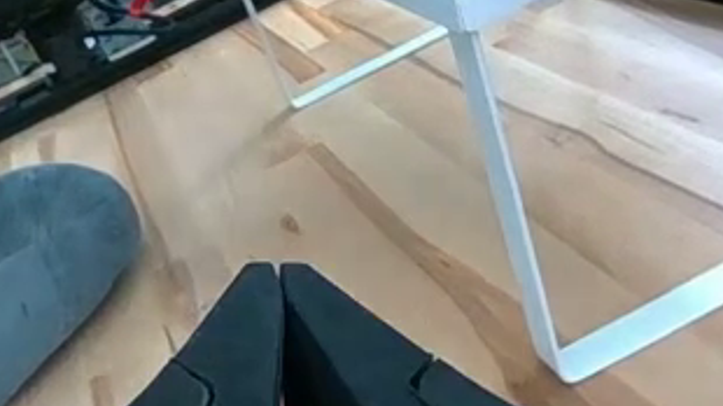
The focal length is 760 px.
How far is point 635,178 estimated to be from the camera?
1.217ft

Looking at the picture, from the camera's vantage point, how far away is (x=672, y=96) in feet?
1.358

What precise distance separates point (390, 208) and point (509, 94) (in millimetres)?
114

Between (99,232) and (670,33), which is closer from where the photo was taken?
(99,232)

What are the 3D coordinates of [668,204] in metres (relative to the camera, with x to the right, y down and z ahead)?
(0.127, 0.000, 0.350)

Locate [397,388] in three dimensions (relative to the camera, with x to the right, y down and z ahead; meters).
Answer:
(0.003, 0.017, 0.072)

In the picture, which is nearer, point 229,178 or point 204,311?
point 204,311

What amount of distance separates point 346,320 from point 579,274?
26.0cm

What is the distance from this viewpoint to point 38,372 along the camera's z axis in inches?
15.09

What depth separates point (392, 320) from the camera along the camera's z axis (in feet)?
1.114

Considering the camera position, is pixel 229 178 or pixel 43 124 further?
pixel 43 124

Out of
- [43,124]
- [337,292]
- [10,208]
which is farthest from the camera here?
[43,124]

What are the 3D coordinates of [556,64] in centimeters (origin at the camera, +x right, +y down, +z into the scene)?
(11.3, -8.3, 47.8)

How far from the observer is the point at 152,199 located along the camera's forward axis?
1.655 feet

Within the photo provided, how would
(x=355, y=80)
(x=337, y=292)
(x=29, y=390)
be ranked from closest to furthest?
(x=337, y=292) → (x=29, y=390) → (x=355, y=80)

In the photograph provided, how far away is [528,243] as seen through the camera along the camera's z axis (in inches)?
10.08

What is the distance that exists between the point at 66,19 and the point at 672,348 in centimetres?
59.0

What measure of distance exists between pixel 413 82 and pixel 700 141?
0.632 feet

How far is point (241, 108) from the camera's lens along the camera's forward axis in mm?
578

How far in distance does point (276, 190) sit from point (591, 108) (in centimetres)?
18.0

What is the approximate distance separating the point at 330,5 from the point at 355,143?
0.267 m

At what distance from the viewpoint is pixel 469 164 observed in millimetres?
421

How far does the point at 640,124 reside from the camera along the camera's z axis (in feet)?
1.325
